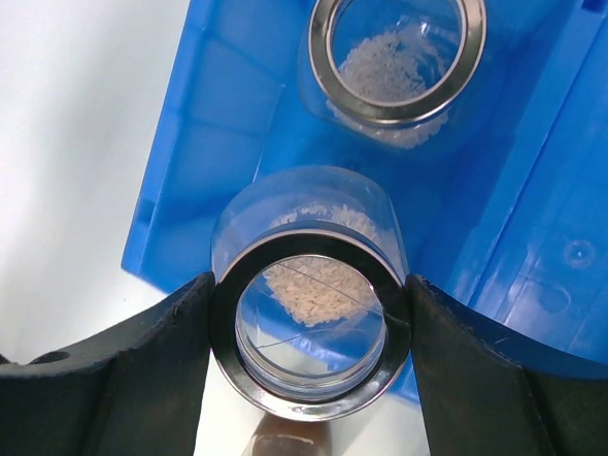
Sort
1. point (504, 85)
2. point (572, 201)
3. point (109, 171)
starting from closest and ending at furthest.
1. point (504, 85)
2. point (572, 201)
3. point (109, 171)

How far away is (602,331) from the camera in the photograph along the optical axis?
0.809 feet

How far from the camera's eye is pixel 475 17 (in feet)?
0.479

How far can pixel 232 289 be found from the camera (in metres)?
0.130

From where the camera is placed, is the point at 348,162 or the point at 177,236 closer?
the point at 177,236

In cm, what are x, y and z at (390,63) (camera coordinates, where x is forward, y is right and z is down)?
(24.6, 5.3, -10.1)

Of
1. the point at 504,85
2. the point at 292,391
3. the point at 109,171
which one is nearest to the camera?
the point at 292,391

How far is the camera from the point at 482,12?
14.5cm

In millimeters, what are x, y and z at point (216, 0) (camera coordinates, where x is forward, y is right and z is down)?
(168, -36, -94)

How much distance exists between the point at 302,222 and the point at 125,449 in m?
0.081

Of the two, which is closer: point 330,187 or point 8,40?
point 330,187

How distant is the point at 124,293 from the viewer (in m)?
0.328

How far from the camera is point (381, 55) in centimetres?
24.7

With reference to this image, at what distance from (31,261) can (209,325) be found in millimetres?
294

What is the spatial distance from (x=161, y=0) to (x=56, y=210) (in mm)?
184

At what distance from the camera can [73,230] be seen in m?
0.331

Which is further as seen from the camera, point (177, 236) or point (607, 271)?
point (607, 271)

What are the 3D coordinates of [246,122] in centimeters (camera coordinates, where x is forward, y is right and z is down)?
(23.9, -3.3, -6.2)

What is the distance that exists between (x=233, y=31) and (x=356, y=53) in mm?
91

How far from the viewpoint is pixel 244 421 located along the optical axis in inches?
12.58

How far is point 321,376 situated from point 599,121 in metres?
0.223

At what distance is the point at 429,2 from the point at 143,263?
22.0 centimetres

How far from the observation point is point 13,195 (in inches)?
13.39
